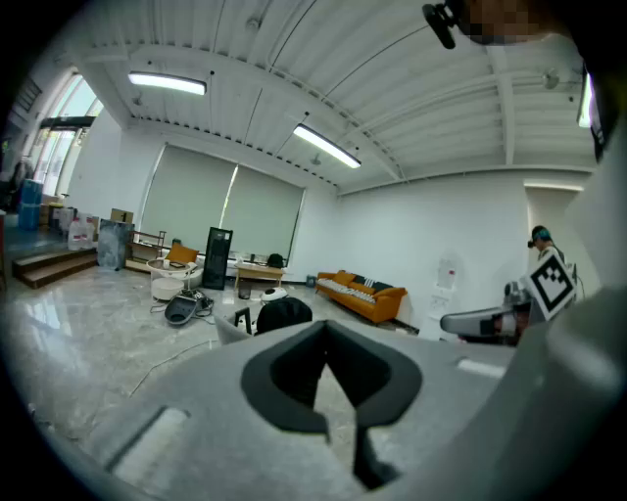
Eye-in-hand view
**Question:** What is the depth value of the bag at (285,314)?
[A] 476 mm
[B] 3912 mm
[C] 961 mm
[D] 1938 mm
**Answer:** [A] 476 mm

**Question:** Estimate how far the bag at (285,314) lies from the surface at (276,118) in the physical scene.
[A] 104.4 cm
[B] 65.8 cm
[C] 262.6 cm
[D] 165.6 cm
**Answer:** [C] 262.6 cm

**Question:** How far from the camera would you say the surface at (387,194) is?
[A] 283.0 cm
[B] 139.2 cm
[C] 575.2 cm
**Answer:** [A] 283.0 cm

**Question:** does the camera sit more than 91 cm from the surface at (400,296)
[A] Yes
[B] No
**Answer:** [A] Yes

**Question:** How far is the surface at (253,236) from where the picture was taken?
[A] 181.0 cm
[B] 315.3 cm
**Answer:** [B] 315.3 cm

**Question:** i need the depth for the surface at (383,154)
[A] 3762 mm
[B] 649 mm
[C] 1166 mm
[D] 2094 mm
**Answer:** [D] 2094 mm

